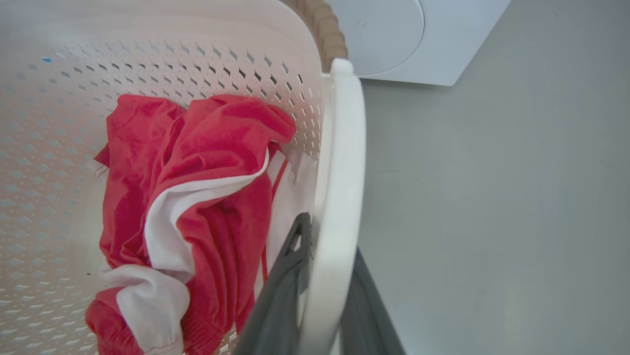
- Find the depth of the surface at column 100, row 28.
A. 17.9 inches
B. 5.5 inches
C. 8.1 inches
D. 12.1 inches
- B
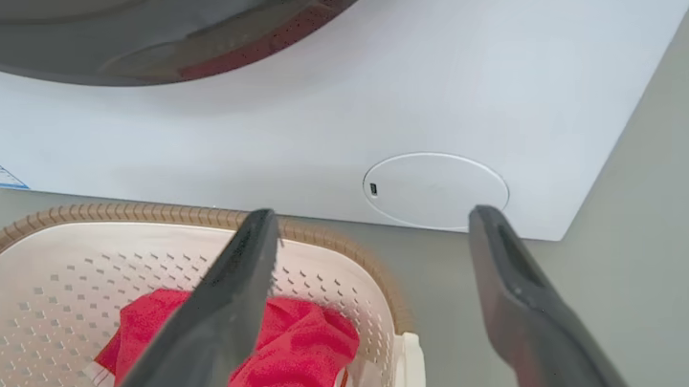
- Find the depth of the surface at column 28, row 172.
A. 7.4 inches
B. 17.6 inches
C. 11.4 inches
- B
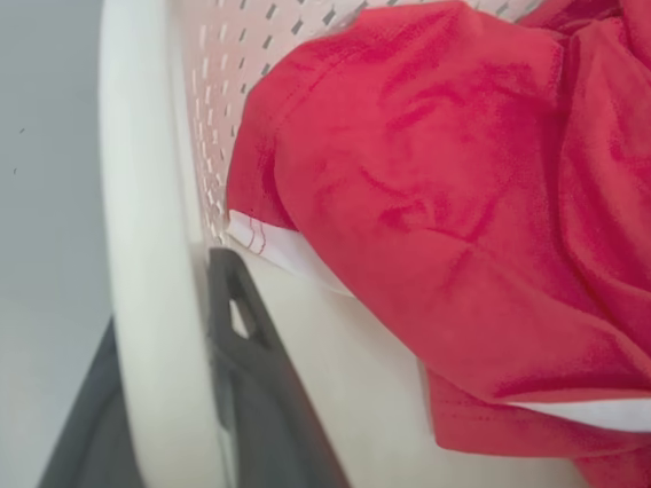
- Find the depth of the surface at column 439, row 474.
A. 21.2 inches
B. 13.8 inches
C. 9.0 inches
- C
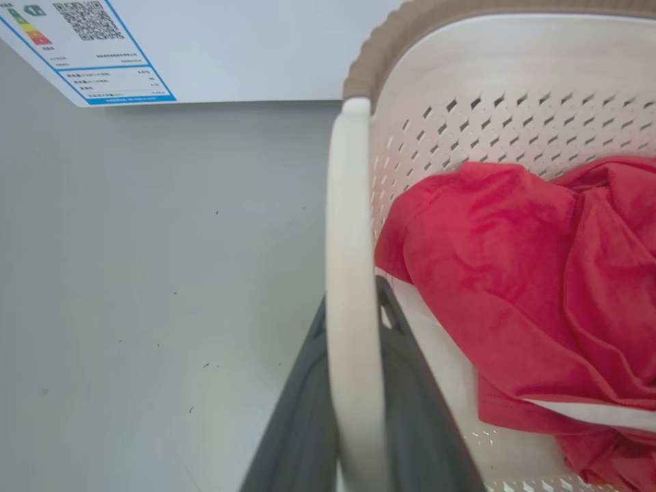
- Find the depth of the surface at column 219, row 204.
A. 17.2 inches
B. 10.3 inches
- B
